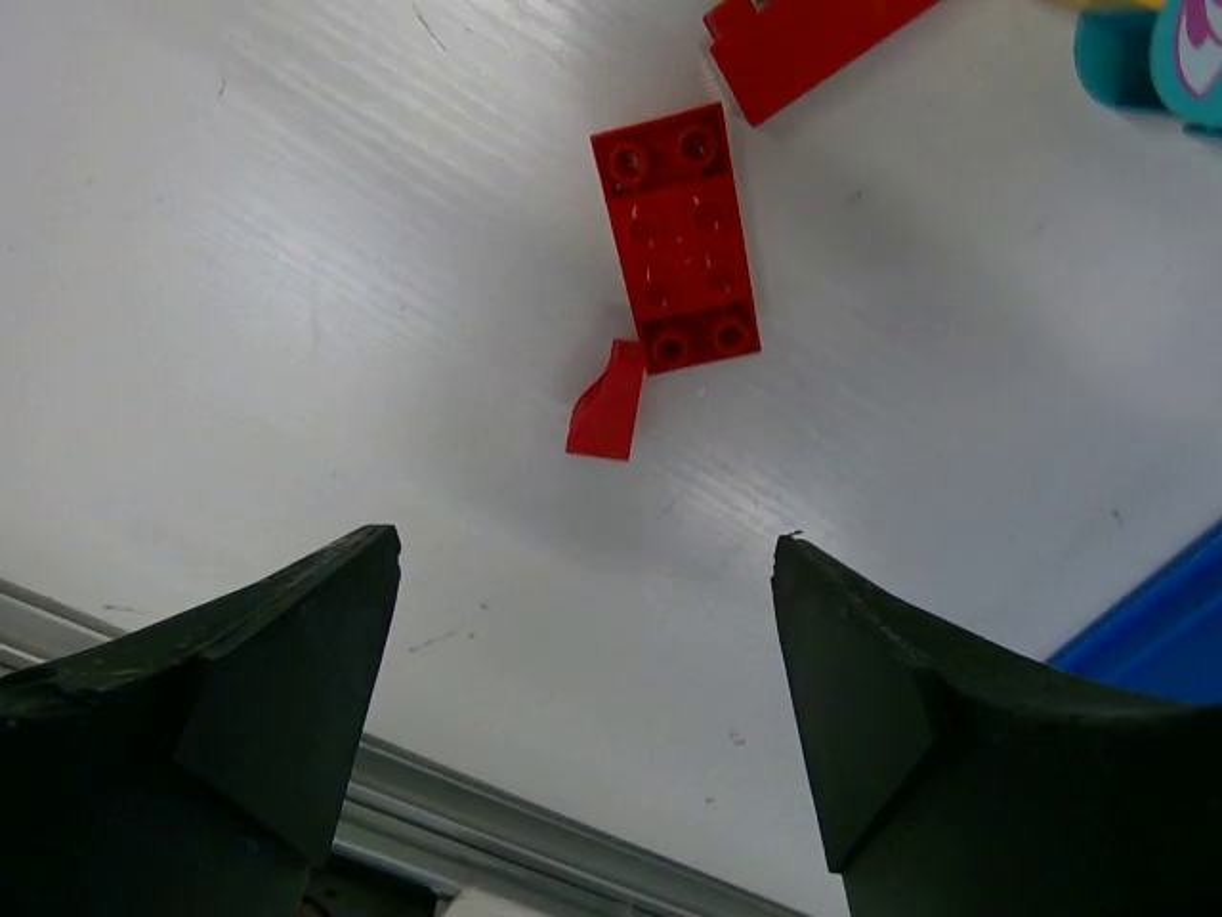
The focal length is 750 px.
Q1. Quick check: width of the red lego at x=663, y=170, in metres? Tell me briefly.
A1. The real-world width of the red lego at x=663, y=170 is close to 0.03 m.

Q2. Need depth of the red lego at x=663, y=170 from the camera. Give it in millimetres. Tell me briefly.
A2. From the viewpoint of this photo, the red lego at x=663, y=170 is 180 mm away.

